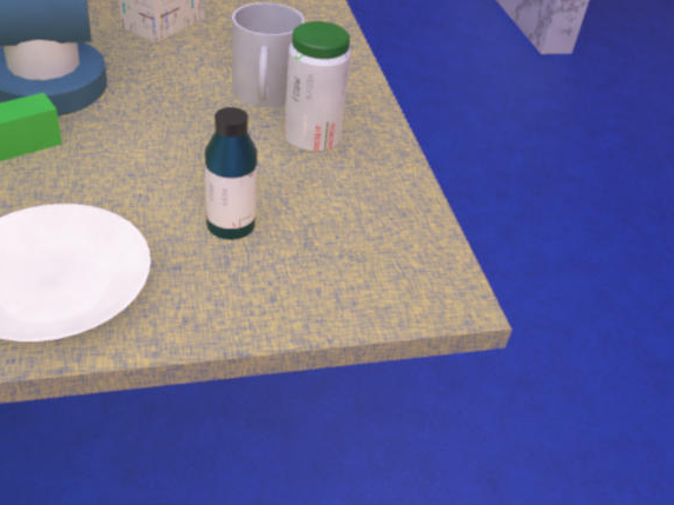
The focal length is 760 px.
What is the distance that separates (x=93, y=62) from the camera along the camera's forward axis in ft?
2.98

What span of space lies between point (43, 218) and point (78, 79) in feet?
0.76

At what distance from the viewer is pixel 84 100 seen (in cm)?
88.5

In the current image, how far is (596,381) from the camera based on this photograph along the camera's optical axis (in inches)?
63.65

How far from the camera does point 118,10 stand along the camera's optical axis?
3.573 feet

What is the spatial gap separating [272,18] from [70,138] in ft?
0.95

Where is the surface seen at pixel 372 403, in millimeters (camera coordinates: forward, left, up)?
(1521, -71, -299)

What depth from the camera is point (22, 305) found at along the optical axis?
658 mm

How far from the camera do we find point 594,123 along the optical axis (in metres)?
2.39

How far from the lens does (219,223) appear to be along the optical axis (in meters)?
0.74

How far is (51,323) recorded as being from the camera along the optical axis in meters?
0.65

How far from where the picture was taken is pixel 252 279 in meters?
0.71

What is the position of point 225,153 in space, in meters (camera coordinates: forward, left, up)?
(0.687, 0.101, 0.090)

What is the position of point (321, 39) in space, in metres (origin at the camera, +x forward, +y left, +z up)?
(0.793, 0.017, 0.224)
